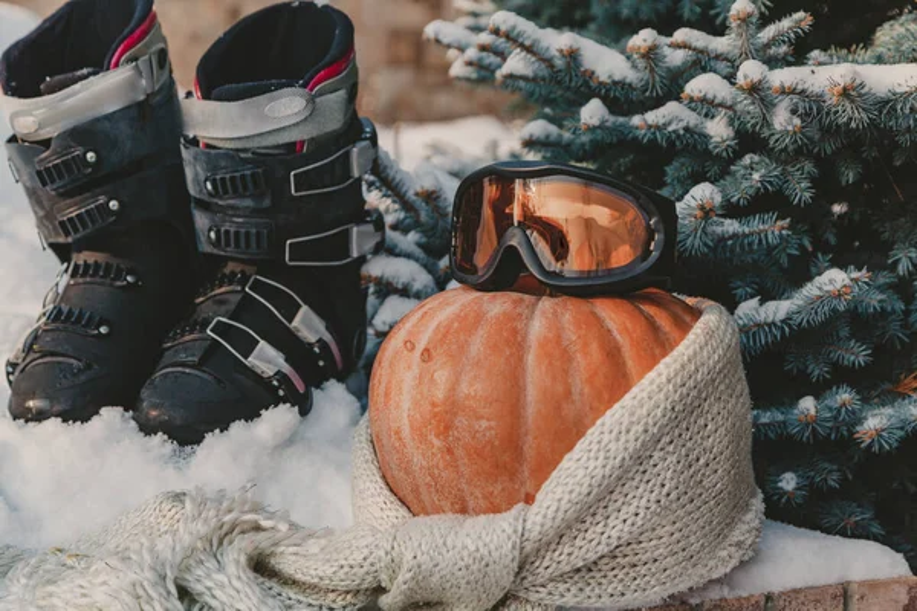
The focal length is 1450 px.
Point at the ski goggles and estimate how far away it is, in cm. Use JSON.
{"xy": [561, 231], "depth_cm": 116.4}
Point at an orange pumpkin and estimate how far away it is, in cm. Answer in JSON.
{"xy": [505, 388], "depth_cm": 108.7}
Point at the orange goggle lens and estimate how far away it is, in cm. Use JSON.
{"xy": [552, 225], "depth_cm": 116.9}
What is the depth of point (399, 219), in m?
1.578
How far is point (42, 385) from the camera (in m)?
1.349
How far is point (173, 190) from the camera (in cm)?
145.8
